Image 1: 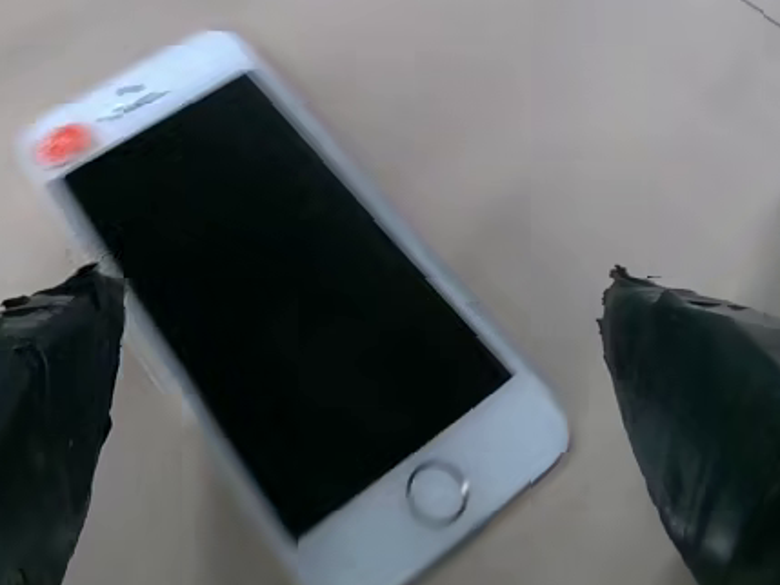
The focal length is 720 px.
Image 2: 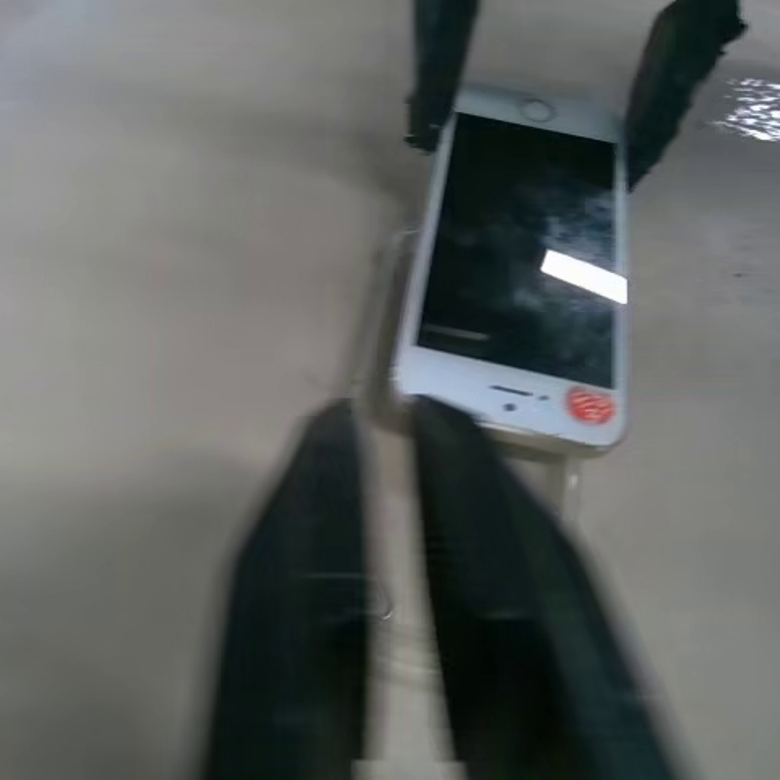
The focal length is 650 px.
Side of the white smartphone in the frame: right.
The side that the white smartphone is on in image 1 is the left.
